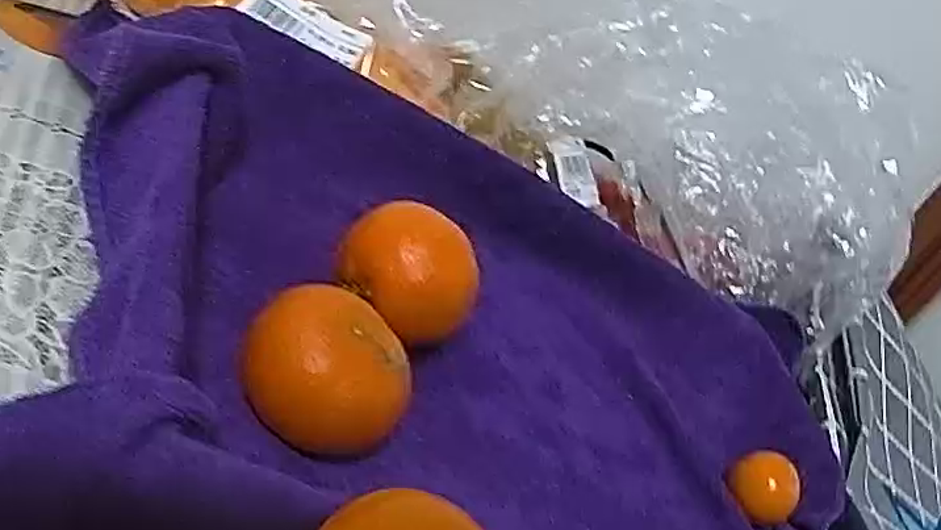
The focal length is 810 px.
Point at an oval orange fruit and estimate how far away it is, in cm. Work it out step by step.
Location: (410, 261)
Edges: (362, 217), (465, 317)
Size in the image = √((465 - 362)² + (317 - 217)²) = 144 px
True size ≈ 4.1 cm
Depth = focal length · true size / size in the image = 810 · 4.1 / 144 = 23.1 cm
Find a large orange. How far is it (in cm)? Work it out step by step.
Location: (323, 367)
Edges: (263, 310), (387, 435)
Size in the image = √((387 - 263)² + (435 - 310)²) = 176 px
True size ≈ 4.1 cm
Depth = focal length · true size / size in the image = 810 · 4.1 / 176 = 18.9 cm
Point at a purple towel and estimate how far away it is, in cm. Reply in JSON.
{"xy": [96, 516], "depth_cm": 11.8}
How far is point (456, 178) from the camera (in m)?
0.322
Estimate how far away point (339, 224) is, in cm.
27.7
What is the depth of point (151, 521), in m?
0.123
